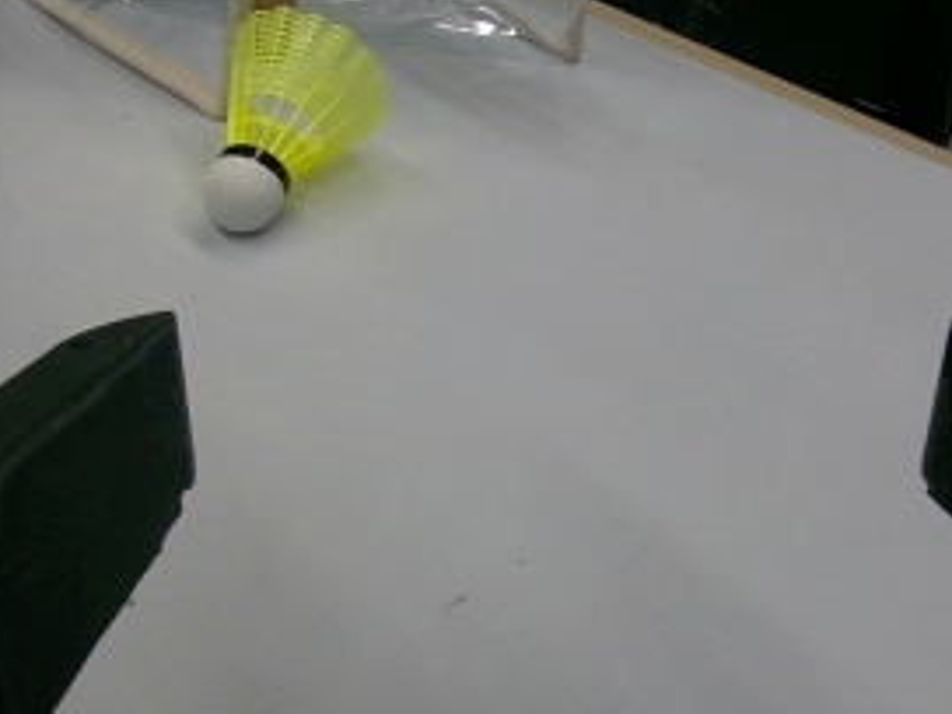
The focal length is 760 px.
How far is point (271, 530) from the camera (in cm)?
17.7
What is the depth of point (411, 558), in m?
0.177
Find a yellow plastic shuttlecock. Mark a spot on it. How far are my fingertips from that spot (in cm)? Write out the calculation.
Where the fingertips would meet: at (552, 337), depth ≈ 11.2 cm
Yellow plastic shuttlecock: at (306, 110), depth ≈ 27.2 cm
Ahead = object depth − fingertip depth = 27.2 − 11.2 = 16.0 cm
Right of the fingertips ≈ -7.5 cm
Down from the fingertips ≈ -7.2 cm
Straight-line distance = √(ahead² + right² + down²) = √(16.0² + (-7.5)² + (-7.2)²) = 19.1 cm
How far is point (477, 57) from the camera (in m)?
0.435
